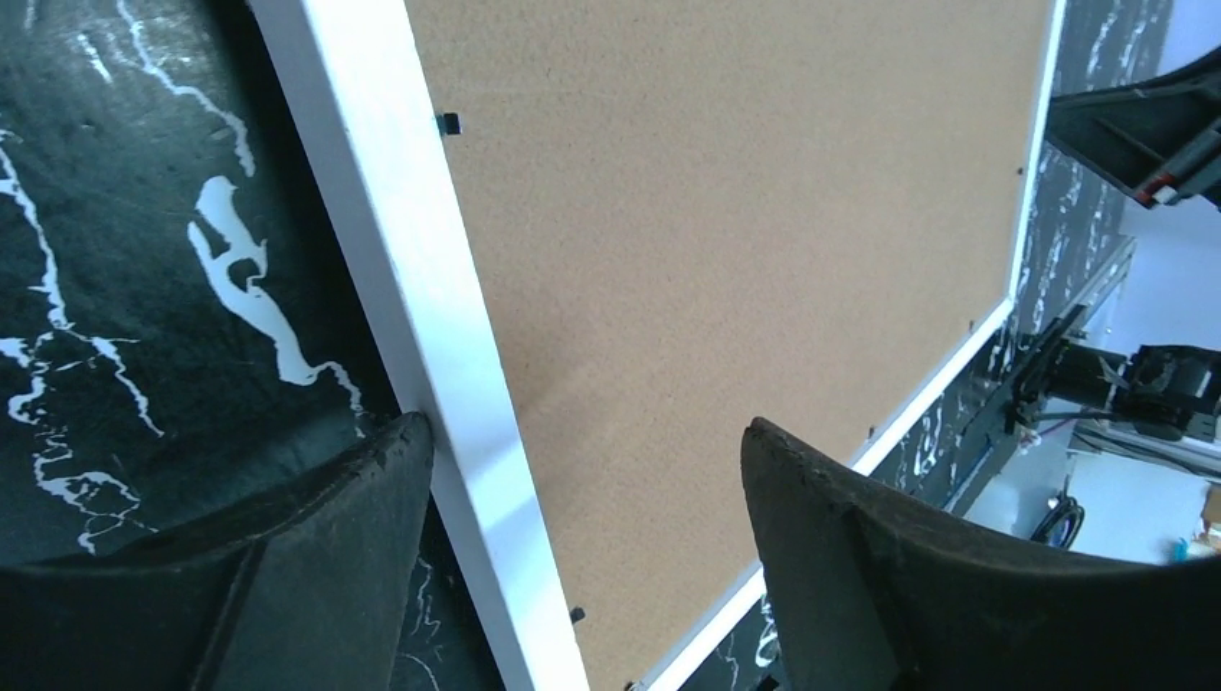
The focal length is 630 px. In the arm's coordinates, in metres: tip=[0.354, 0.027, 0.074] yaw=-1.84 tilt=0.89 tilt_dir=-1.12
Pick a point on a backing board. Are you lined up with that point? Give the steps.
Backing board: pixel (735, 164)
Where the gripper would land, going straight down: (487, 375)
Gap right in the picture ≈ 0.109 m
Gap up in the picture ≈ 0.055 m
Picture right, in the arm's axes = (cos(yaw), sin(yaw)) = (cos(-1.84), sin(-1.84)) = (-0.266, -0.964)
Picture up, in the arm's axes = (-sin(yaw), cos(yaw)) = (0.964, -0.266)
Move = gap right × picture right + gap up × picture up = 0.109 × (-0.266, -0.964) + 0.055 × (0.964, -0.266) = (0.024, -0.120) m
Target = tip + move = (0.354, 0.027) + (0.024, -0.120) = (0.378, -0.093) m
Length of the move = √(0.024² + (-0.120)²) = 0.122 m
Lined up (within 0.02 m)? 0.122 ≥ 0.02, so no
